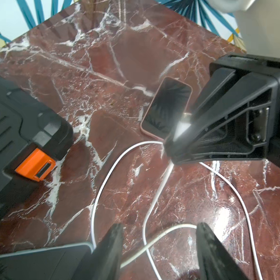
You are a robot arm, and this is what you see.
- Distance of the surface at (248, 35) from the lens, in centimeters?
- ~11.2 centimeters
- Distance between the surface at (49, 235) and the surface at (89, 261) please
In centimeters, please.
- ~23.9 centimeters
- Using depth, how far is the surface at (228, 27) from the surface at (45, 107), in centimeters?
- ~56.7 centimeters
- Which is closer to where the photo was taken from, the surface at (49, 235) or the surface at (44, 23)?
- the surface at (49, 235)
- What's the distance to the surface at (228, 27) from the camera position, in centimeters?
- ~48.6 centimeters
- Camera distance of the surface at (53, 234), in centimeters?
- ~26.2 centimeters
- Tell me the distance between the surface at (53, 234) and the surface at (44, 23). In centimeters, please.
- ~45.5 centimeters
